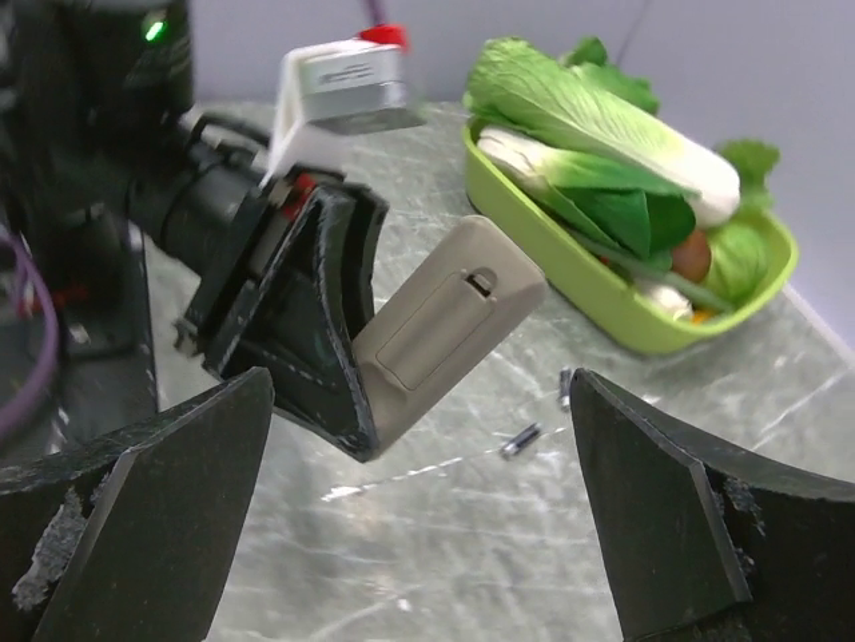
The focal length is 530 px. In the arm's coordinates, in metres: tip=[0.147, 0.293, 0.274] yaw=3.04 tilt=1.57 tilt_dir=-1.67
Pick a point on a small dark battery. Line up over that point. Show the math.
Small dark battery: pixel (524, 440)
Going straight down, the gripper lands at: (358, 596)
Gap right in the image ≈ 0.125 m
Gap up in the image ≈ 0.124 m
Image right, in the arm's axes = (cos(yaw), sin(yaw)) = (cos(3.04), sin(3.04)) = (-0.995, 0.101)
Image up, in the arm's axes = (-sin(yaw), cos(yaw)) = (-0.101, -0.995)
Move = gap right × image right + gap up × image up = 0.125 × (-0.995, 0.101) + 0.124 × (-0.101, -0.995) = (-0.137, -0.111) m
Goal = tip + move = (0.147, 0.293) + (-0.137, -0.111) = (0.010, 0.182) m
Length of the move = √((-0.137)² + (-0.111)²) = 0.176 m
Lined up to begin with (within 0.02 m)? 0.176 ≥ 0.02, so no
